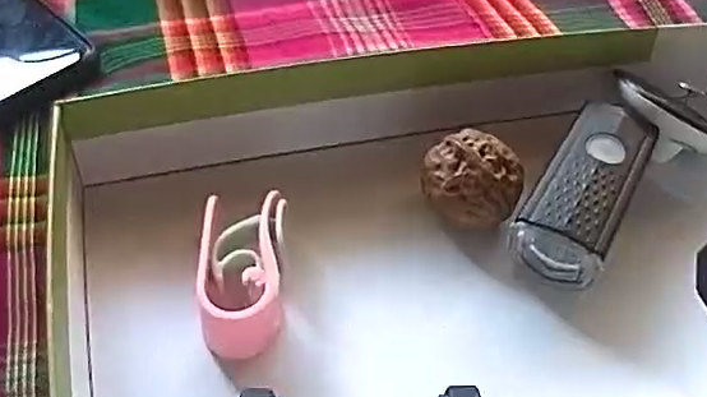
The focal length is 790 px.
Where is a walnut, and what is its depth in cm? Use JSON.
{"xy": [470, 171], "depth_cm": 22.4}
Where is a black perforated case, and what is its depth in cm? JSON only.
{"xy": [582, 194], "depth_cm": 21.7}
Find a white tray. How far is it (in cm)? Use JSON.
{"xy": [91, 315], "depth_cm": 20.9}
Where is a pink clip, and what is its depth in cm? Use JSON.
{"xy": [240, 284], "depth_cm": 20.8}
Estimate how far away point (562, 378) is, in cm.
20.2
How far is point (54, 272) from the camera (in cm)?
17.7
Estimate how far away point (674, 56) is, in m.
0.269
